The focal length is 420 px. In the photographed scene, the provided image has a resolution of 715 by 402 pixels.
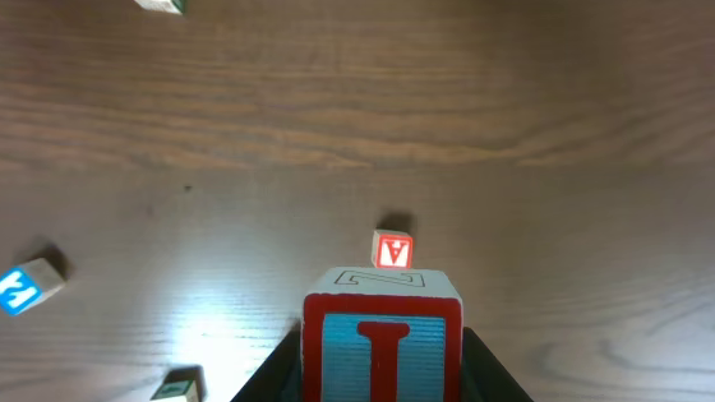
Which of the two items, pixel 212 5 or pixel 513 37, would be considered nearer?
pixel 212 5

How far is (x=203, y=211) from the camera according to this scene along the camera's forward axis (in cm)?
36.9

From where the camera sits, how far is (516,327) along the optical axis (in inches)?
15.86

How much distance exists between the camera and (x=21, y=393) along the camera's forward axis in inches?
14.52

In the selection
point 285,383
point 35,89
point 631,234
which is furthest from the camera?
point 631,234

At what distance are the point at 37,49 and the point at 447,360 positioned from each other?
16.50 inches

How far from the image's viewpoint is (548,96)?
1.270 feet

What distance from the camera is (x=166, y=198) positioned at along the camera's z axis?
1.201 ft

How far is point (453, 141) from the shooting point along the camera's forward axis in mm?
383

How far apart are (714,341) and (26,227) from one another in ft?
2.23

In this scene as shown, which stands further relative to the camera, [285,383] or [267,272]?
[267,272]

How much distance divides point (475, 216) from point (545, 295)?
11.0 cm

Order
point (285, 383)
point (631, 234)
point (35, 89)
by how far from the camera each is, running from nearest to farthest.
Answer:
point (285, 383)
point (35, 89)
point (631, 234)

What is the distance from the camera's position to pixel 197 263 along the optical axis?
1.223 feet

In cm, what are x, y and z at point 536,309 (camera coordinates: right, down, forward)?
(17.9, 10.8, 40.3)

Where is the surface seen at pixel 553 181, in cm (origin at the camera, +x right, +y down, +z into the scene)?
(19.0, -1.8, 39.4)

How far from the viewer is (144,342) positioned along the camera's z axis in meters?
0.37

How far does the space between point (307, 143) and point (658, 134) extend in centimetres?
34.5

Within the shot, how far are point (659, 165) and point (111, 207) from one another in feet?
1.70

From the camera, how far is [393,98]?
0.38 m

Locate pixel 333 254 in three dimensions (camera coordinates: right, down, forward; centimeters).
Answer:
(-2.1, 4.9, 38.2)

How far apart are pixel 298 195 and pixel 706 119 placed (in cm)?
41.3
